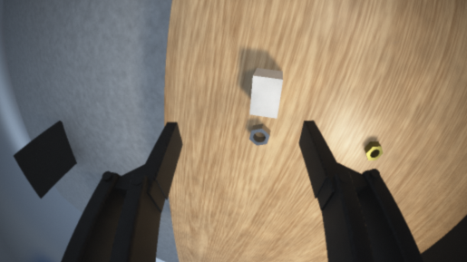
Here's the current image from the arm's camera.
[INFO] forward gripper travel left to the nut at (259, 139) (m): 0.126
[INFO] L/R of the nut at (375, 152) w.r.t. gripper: right
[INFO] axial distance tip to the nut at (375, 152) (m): 0.087
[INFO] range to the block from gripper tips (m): 0.116
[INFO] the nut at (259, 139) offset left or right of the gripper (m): right 0.028
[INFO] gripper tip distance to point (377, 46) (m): 0.207
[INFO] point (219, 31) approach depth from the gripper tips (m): 0.161
